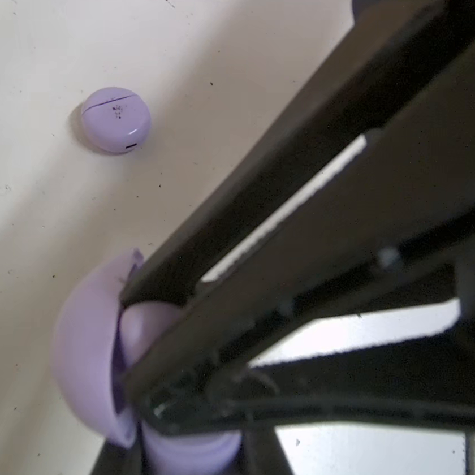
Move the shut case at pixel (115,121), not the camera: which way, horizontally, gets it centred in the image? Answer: Right.
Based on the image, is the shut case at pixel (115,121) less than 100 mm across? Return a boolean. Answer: True
